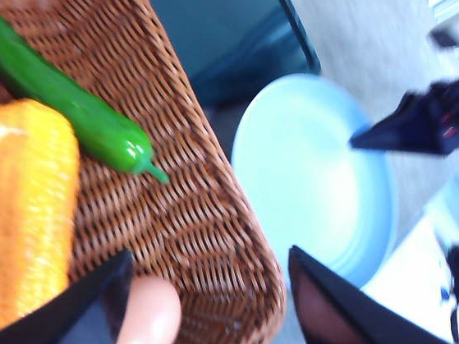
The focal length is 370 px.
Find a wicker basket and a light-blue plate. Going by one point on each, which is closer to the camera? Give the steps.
Wicker basket: pixel (191, 232), depth ≈ 25.7 cm
Light-blue plate: pixel (323, 195), depth ≈ 38.7 cm
Depths: 25.7 < 38.7
Answer: wicker basket
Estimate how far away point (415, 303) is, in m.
0.423
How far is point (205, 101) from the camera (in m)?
0.333
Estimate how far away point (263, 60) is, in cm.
40.6
